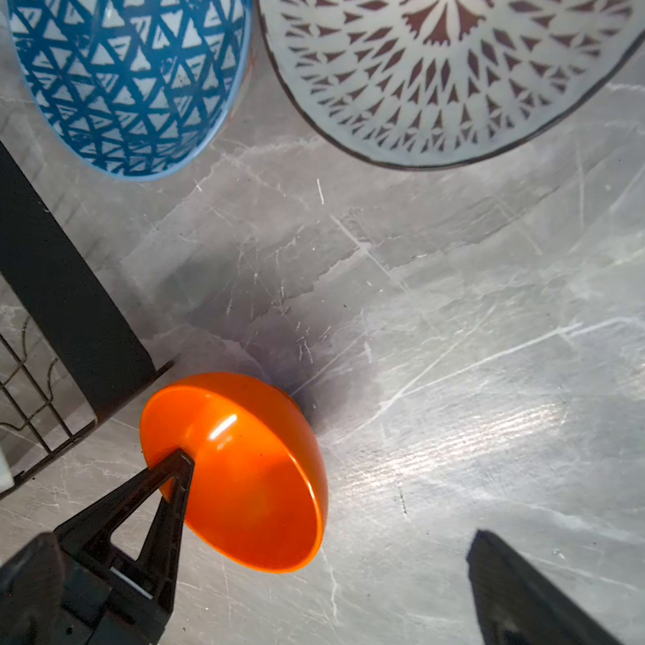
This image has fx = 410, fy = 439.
**Question:** Figure out the distance from the fingertips to the white lattice bowl seen at x=453, y=57.
**Answer:** about 172 mm

**Question:** The blue triangle bowl seen at x=128, y=69 is how far from the camera?
**Answer:** about 209 mm

**Question:** Is the target, the blue triangle bowl seen at x=128, y=69, left or right of where the fingers are?
**Answer:** left

